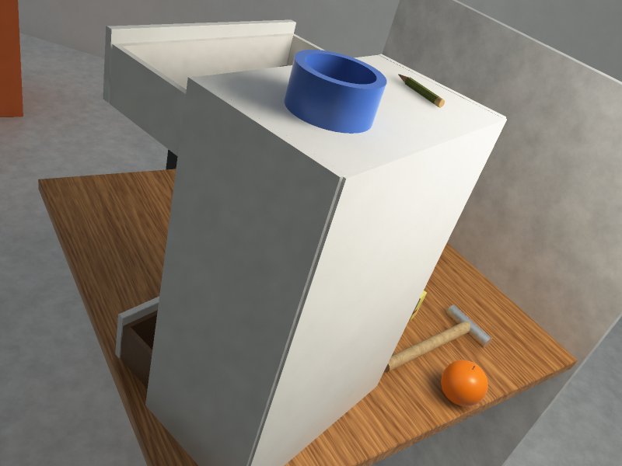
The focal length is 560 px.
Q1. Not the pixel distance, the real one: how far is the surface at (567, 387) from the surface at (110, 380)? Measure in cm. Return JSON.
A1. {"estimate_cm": 191.2}

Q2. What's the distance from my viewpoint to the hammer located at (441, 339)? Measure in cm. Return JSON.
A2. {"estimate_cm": 114.2}

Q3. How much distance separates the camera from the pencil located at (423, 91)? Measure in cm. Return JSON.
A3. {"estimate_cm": 70.8}

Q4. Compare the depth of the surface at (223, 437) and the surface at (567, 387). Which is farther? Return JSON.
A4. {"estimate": "surface at (567, 387)"}

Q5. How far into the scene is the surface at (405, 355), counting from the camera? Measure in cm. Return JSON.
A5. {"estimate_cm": 107.7}

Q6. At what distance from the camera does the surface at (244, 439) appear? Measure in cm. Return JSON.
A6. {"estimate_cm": 71.1}

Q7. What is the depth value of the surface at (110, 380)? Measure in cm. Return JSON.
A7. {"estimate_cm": 190.8}

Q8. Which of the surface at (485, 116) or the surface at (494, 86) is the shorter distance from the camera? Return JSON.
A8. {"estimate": "surface at (485, 116)"}

